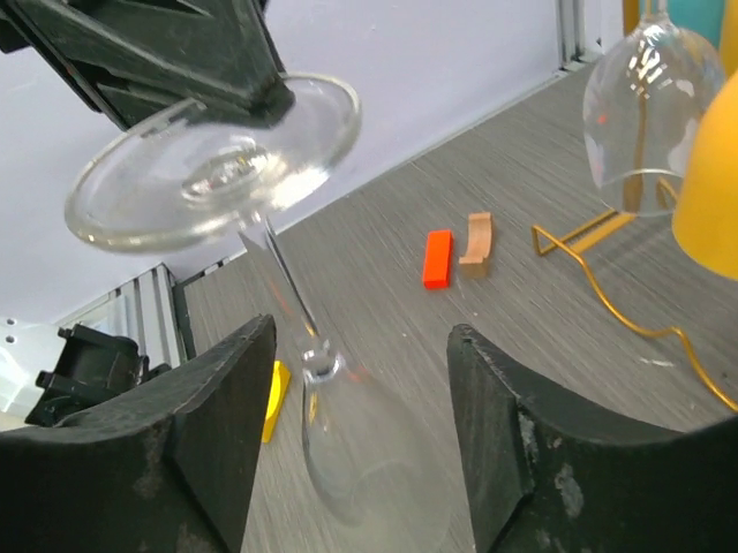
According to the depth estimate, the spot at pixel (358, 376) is 47.5 cm from the camera.
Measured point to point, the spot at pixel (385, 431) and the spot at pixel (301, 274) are 25.3 cm apart.
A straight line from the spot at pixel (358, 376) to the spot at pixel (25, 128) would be 48.6 cm long.
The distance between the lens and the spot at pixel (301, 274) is 62.0 cm.
